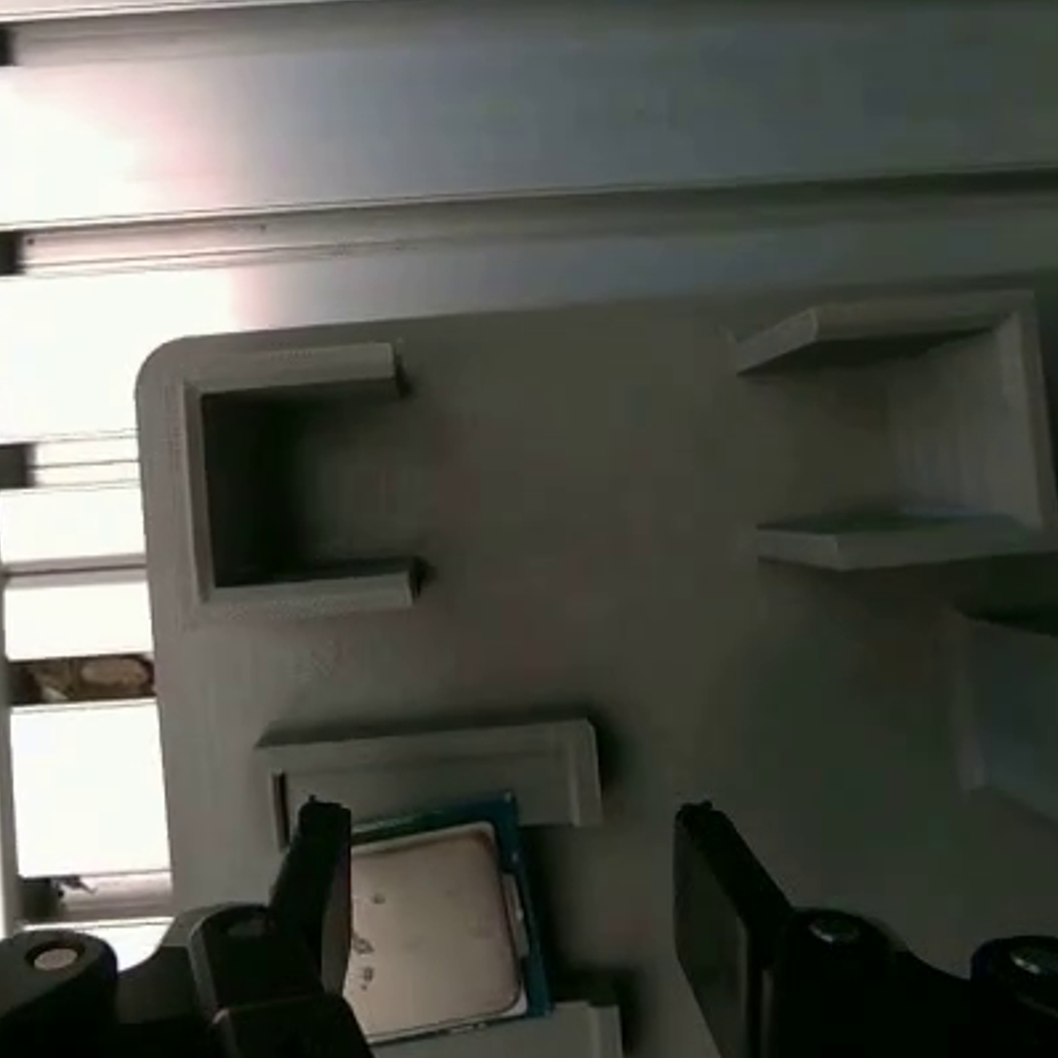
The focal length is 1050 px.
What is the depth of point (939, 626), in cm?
18.6
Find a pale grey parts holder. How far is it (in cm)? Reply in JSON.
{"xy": [926, 439], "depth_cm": 17.4}
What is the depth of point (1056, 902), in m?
0.185
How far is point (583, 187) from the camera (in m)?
0.195
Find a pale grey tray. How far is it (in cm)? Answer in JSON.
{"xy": [564, 482], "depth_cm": 18.6}
